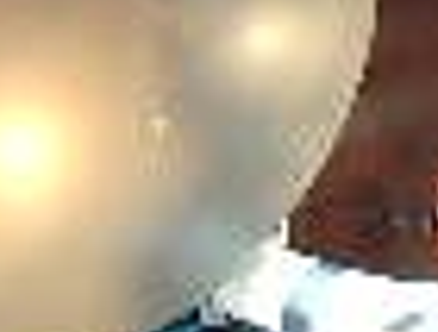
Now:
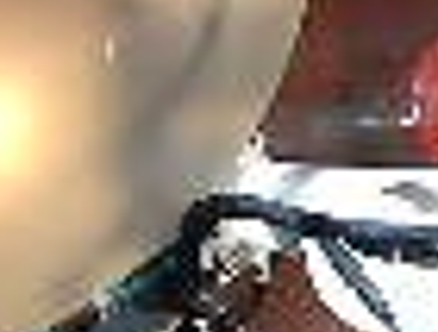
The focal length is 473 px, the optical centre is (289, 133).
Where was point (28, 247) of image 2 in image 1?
[49, 295]
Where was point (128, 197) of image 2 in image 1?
[154, 264]
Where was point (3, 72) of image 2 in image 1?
[60, 123]
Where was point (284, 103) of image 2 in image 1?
[318, 186]
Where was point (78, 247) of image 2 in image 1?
[97, 304]
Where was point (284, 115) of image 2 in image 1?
[313, 196]
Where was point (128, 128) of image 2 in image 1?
[168, 198]
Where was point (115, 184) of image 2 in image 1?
[145, 250]
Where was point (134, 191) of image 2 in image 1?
[162, 259]
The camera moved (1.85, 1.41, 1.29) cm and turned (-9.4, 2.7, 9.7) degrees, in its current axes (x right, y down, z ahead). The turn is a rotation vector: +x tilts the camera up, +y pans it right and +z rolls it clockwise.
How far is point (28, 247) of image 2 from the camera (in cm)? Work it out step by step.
Same point in image 1: (49, 295)
Lens distortion: too large to triangulate
Depth: about 33.9 cm
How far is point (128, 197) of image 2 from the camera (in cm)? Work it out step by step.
Same point in image 1: (154, 264)
Lens distortion: too large to triangulate
Depth: about 40.4 cm
